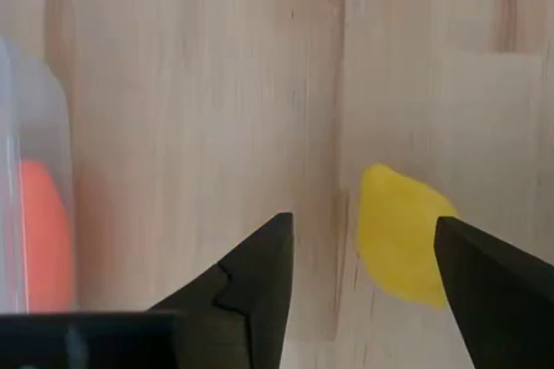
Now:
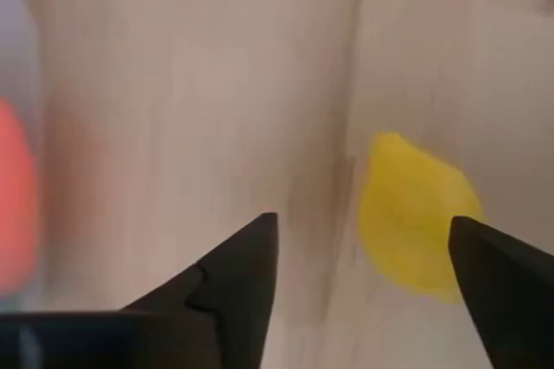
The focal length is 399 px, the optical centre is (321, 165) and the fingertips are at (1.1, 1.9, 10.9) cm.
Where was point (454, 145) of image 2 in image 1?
[433, 171]
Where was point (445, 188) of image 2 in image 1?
[428, 209]
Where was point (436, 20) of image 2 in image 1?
[406, 66]
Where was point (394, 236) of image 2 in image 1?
[389, 257]
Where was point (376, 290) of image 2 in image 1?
[378, 306]
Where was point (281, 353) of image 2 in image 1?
out of view
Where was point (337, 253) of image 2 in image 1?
[341, 277]
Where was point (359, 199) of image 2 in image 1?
[356, 226]
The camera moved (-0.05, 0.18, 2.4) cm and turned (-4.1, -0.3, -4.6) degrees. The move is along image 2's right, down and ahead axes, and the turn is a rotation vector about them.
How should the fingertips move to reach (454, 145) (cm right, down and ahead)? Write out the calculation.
In image 1: (433, 171)
Lens distortion: small, but the point shifts too little to triangulate reliably
Estimated depth ~ 16.2 cm
Right of the camera = (x - centre x) * depth / focal length = (454 - 321) * 16.2 / 399 = 5.4 cm
Down from the camera = (y - centre y) * depth / focal length = (145 - 165) * 16.2 / 399 = -0.8 cm
Offset = (right, down, depth) - fingertips = (5.4, -0.8, 16.2) - (1.1, 1.9, 10.9) = (4.3, -2.7, 5.3) cm
Is that point where the fingertips would close? no
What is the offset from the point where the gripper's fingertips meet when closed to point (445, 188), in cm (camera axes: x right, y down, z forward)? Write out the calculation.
In image 1: (428, 209)
Lens distortion: small
Corrected for the turn = (428, 209) rotated by (4.1, 0.3, 4.6) degrees = (427, 189)
Parallax in x = 427 - 445 = -18 px
Pixels from centre = 427 - 321 = 106 px
Depth = (focal length * move right - pixels from centre * move ahead) / parallax = (399 * (-0.05) - 106 * 2.4) / (-18) = (-19.95 - 254.4) / (-18) = -274.35 / (-18) = 15.2 cm
Right of the camera = (x - centre x) * depth / focal length = (445 - 321) * 15.2 / 399 = 4.7 cm
Down from the camera = (y - centre y) * depth / focal length = (188 - 165) * 15.2 / 399 = 0.9 cm
Offset = (right, down, depth) - fingertips = (4.7, 0.9, 15.2) - (1.1, 1.9, 10.9) = (3.6, -1.0, 4.3) cm
Is that point where the fingertips would close? no
